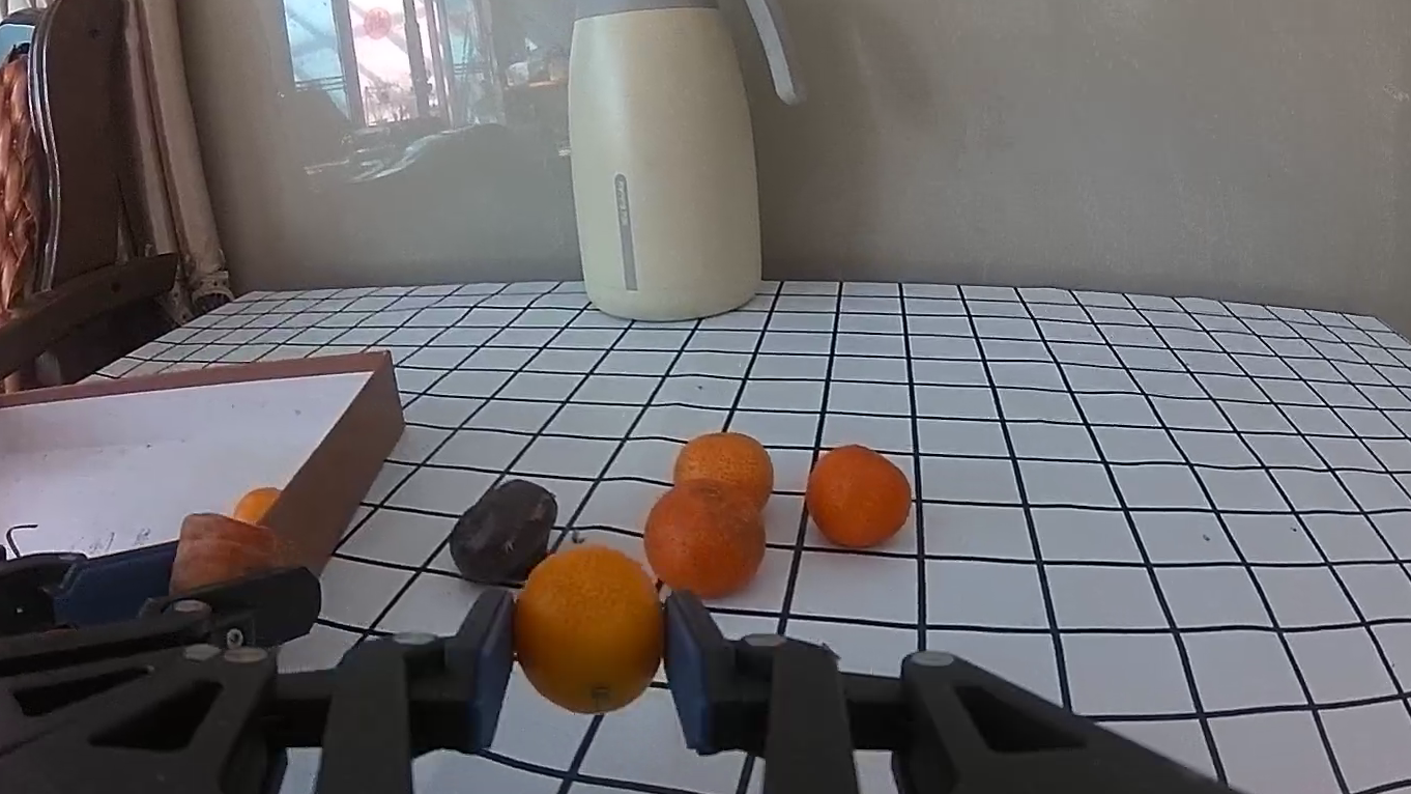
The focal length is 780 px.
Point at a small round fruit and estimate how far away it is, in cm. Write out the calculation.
Position in the image: (702, 536)
Edges: (647, 519), (763, 556)
Size in pixels = √((763 - 647)² + (556 - 519)²) = 122 px
True size ≈ 4.1 cm
Depth = focal length × true size / size in pixels = 780 × 4.1 / 122 = 26.2 cm
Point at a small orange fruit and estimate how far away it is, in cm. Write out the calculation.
Position in the image: (587, 611)
Edges: (588, 544), (588, 712)
Size in pixels = 712 - 544 = 168 px
True size ≈ 3.0 cm
Depth = focal length × true size / size in pixels = 780 × 3.0 / 168 = 13.9 cm
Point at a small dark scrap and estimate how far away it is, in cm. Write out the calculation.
Position in the image: (501, 536)
Edges: (466, 578), (543, 488)
Size in pixels = √((543 - 466)² + (578 - 488)²) = 118 px
True size ≈ 4.4 cm
Depth = focal length × true size / size in pixels = 780 × 4.4 / 118 = 29.1 cm
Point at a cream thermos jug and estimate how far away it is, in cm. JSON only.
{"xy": [657, 96], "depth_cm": 47.2}
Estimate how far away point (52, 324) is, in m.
0.604
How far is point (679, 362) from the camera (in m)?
0.464
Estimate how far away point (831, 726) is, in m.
0.073
